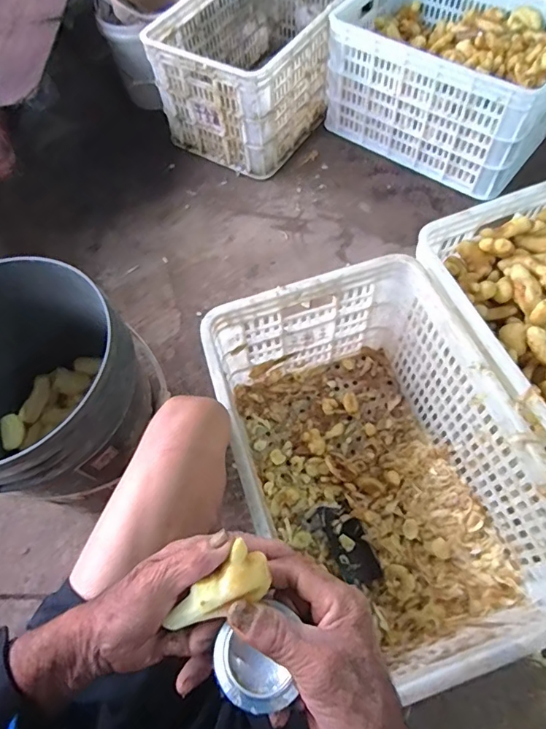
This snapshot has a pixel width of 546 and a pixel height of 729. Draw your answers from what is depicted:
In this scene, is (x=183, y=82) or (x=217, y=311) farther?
(x=183, y=82)

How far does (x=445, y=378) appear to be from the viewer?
74.3 cm

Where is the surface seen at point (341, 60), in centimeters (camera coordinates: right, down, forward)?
(17.2, -76.4, 114.4)

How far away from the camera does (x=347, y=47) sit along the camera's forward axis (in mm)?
1101

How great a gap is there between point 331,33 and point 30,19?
2.574ft

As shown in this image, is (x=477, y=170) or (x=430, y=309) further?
(x=477, y=170)

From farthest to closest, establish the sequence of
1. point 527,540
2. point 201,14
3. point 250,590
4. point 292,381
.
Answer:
point 201,14, point 292,381, point 527,540, point 250,590

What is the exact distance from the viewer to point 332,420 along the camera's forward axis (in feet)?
2.939

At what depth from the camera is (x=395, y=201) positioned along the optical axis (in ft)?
3.899

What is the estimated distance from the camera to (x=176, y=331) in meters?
1.030

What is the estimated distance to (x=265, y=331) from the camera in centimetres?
78.5

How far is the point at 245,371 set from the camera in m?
0.876

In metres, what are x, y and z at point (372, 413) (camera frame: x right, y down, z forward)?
(0.193, 0.094, 0.905)

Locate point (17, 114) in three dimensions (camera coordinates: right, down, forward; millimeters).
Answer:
(-818, -802, 1452)

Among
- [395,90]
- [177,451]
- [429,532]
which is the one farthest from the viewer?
[395,90]

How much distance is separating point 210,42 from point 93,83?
0.431m

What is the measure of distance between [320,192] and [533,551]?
0.933 metres

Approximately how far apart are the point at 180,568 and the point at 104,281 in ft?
3.018

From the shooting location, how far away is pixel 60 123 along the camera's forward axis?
4.572ft

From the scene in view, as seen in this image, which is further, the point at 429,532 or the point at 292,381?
the point at 292,381

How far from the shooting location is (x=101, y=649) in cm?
32.3

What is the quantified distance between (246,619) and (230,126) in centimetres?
115.4

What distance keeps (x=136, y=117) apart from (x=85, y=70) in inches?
13.58
